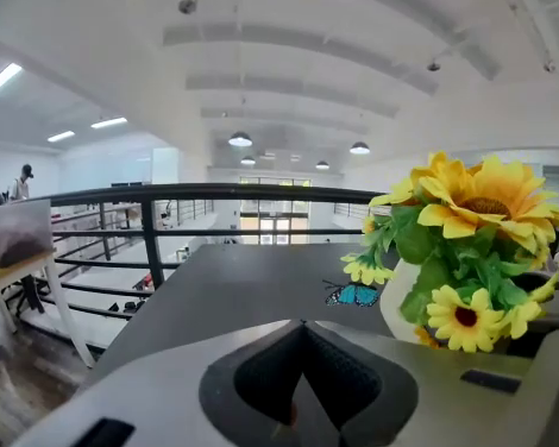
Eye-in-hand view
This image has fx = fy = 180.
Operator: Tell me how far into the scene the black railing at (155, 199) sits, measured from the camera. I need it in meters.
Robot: 0.758 m
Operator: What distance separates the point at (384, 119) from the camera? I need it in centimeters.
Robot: 433.4 cm
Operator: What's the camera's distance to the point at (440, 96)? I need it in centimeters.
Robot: 277.5 cm
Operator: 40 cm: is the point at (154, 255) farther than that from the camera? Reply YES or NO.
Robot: YES
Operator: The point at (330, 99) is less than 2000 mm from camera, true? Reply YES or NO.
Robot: NO
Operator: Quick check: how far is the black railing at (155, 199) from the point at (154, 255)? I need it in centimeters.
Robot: 28.9 cm
